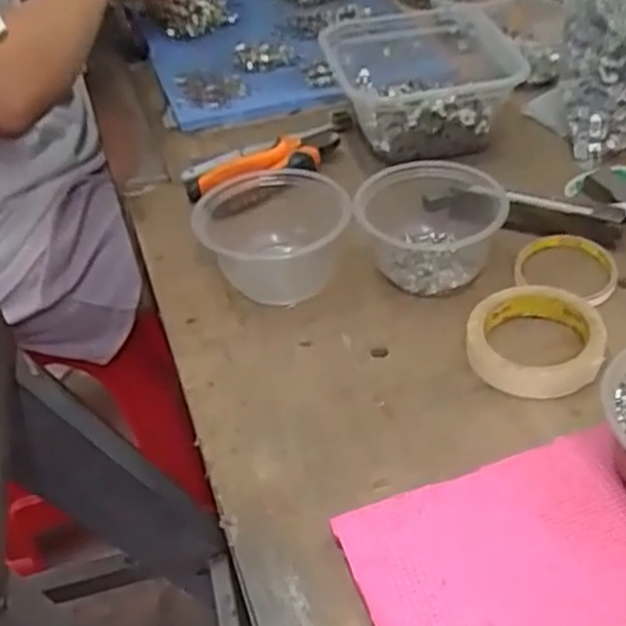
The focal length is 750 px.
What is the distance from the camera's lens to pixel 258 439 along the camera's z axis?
1.670 ft

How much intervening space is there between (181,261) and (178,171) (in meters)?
0.112

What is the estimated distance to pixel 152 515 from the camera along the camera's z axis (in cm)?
93.1

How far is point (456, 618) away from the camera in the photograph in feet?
1.240

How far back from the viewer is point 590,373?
49.4 cm

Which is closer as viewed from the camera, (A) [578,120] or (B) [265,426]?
(B) [265,426]

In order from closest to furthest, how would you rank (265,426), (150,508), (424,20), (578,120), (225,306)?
(265,426) → (225,306) → (578,120) → (424,20) → (150,508)

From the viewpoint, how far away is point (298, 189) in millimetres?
671

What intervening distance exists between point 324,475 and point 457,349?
5.54 inches

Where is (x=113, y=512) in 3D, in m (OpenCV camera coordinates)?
(-0.226, 0.234, 0.902)

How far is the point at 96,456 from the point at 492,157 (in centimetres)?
51.3

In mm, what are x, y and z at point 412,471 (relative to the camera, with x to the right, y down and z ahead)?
(63, 101, 469)

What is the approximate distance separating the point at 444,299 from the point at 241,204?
203mm

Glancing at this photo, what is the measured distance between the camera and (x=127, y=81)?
87.0 centimetres

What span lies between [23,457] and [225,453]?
0.375 metres

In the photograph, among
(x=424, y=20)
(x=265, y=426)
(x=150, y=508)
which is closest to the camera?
(x=265, y=426)

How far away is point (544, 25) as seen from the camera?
875mm

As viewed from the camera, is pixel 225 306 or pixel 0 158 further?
pixel 0 158

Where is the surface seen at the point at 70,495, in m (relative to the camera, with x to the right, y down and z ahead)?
(-0.255, 0.200, 0.850)

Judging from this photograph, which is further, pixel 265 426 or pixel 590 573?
pixel 265 426

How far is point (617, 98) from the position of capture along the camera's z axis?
69.7cm

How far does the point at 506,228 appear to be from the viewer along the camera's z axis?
0.637m

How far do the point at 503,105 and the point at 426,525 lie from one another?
0.469 meters
